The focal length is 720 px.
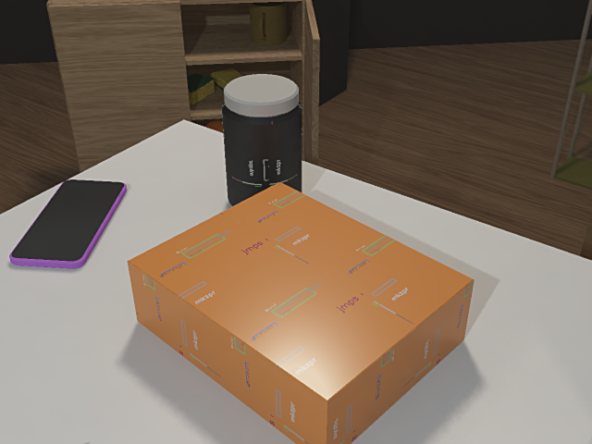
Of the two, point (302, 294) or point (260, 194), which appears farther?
point (260, 194)

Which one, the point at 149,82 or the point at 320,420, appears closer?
the point at 320,420

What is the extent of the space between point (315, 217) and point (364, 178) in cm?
181.8

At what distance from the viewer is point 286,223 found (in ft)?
1.97

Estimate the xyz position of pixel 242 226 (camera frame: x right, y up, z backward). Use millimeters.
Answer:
(-44, -3, -597)

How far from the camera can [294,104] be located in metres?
0.67

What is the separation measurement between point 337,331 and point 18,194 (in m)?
2.05

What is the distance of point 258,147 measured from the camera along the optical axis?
0.67 meters

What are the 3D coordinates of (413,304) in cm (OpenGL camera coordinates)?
(8.4, -5.9, -51.3)

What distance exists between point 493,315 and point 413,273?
0.10 meters

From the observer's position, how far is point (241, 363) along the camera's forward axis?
1.627 feet

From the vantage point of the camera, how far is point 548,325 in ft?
1.92

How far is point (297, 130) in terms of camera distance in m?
0.68

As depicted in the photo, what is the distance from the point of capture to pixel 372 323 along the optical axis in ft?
1.63

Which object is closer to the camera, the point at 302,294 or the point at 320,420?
the point at 320,420

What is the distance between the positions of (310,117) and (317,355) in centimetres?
115.6

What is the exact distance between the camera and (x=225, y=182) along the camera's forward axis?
778 millimetres
